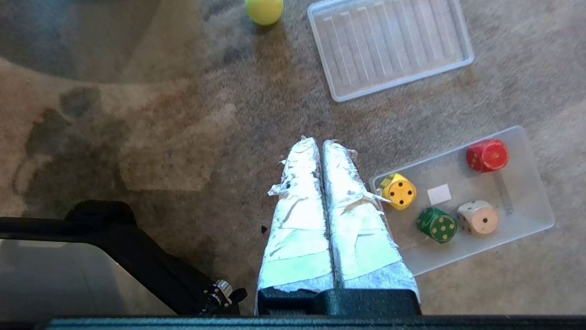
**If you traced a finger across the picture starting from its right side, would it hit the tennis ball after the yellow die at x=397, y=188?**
yes

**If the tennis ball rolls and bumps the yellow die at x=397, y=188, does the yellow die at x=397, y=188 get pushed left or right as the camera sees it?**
right

